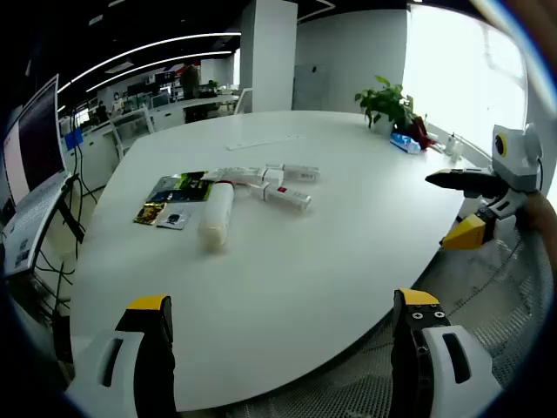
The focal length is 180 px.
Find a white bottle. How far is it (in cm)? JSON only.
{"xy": [216, 215], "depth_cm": 25.7}
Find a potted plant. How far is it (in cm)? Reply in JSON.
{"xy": [383, 104], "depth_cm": 75.9}
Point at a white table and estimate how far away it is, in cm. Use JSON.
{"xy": [287, 287], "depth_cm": 21.7}
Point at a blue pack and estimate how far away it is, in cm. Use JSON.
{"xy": [405, 142], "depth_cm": 69.3}
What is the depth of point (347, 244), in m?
0.275
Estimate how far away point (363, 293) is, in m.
0.209
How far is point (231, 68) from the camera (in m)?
4.170
